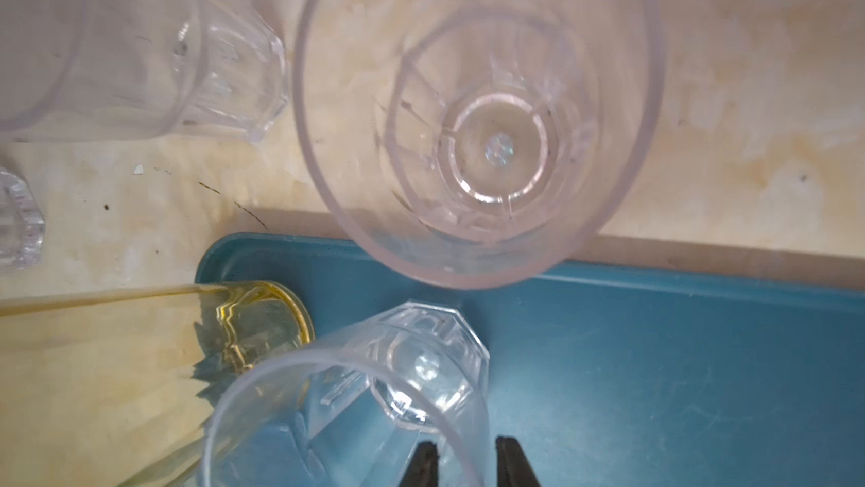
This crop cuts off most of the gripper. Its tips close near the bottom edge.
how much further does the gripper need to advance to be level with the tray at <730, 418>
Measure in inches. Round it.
2 inches
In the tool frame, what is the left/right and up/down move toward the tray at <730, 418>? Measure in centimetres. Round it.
right by 12 centimetres and down by 4 centimetres
